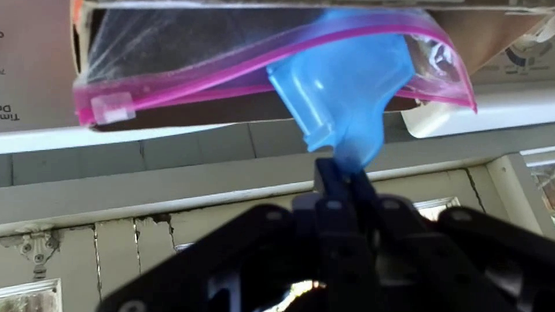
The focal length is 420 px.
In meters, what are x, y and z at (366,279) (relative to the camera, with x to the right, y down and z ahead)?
(0.018, 0.026, 0.090)

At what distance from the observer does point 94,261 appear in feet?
1.75

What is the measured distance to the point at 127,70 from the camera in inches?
6.38

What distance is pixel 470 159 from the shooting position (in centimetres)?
73.7

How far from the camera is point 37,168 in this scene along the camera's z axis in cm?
55.2

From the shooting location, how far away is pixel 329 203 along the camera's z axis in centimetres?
13.1

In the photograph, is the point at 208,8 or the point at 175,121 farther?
the point at 175,121

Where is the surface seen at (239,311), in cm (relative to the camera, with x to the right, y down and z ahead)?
(-1.0, 4.1, 11.2)

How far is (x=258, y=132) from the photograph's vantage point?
27.02 inches

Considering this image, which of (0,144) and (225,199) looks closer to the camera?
(0,144)

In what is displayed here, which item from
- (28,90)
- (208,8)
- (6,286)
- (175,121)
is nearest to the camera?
(208,8)

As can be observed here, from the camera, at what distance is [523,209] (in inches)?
29.09

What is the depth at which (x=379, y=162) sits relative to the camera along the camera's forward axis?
667 mm

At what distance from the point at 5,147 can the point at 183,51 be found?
23.9 centimetres

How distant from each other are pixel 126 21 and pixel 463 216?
0.428ft

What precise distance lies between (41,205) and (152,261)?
15.4 centimetres

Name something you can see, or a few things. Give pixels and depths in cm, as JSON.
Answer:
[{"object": "bag", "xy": [208, 75], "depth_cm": 16.7}]

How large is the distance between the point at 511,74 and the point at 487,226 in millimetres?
438
